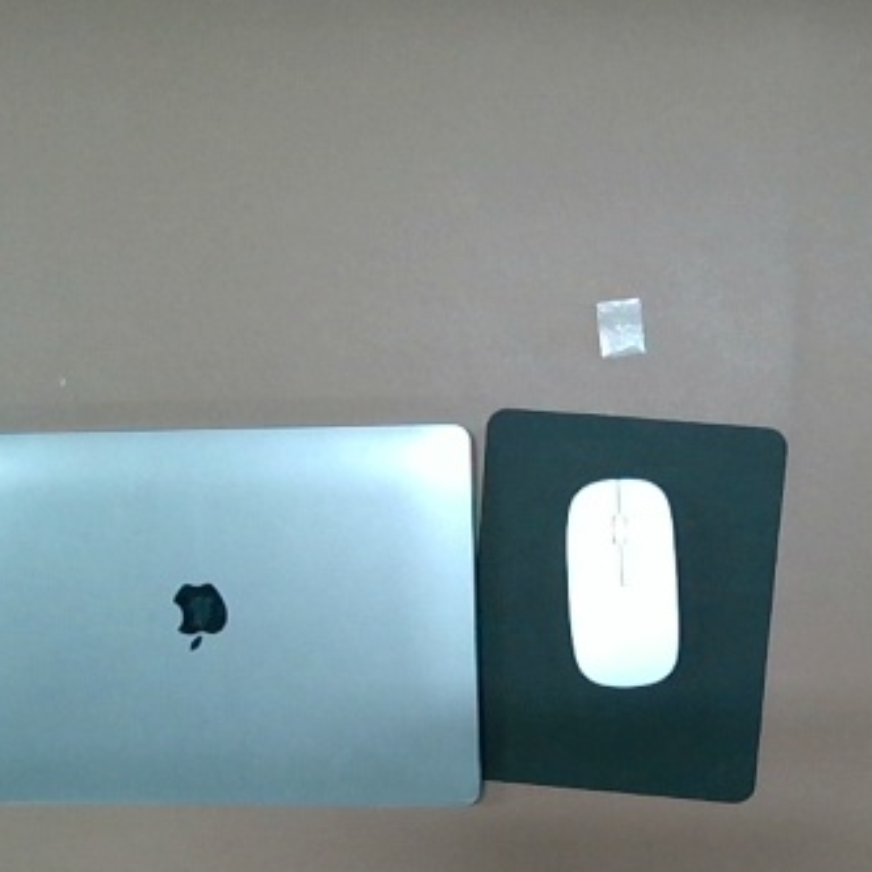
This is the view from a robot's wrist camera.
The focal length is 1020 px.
Prompt: Would the white mouse go between two walls 10 centimetres apart? Answer yes or no.
Response: Yes.

Prompt: How long is the white mouse physically (centimeters)?
Response: About 11 centimetres.

Prompt: Estimate, in the real 3D scene, the distance from the silver laptop at (202, 616) to the small pale scrap at (616, 315). Give it in centimeters.
Response: About 28 centimetres.

